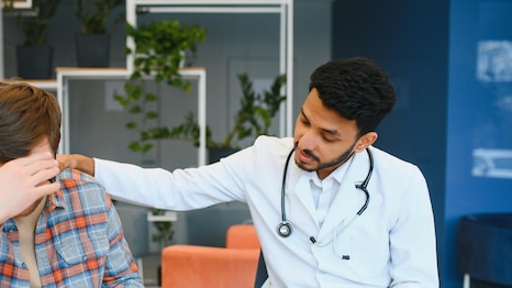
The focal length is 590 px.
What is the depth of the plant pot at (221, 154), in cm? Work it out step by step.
Edges: (207, 153), (240, 149)
True size ≈ 26.0 cm
Size in the image = √((240 − 207)² + (153 − 149)²) = 33 px
Distance from the camera = focal length × true size ÷ size in the image = 590 × 26.0 ÷ 33 = 464.8 cm
